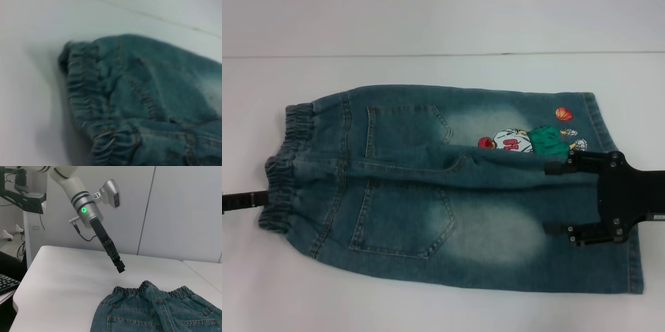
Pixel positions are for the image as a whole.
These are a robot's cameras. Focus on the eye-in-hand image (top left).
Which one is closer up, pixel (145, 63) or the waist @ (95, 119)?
The waist @ (95, 119).
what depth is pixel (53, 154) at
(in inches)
10.5 inches.
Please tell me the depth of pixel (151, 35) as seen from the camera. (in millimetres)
504 millimetres.
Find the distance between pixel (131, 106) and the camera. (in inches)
13.6 inches.
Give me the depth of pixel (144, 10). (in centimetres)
55.4 centimetres.
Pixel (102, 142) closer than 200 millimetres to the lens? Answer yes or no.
No.
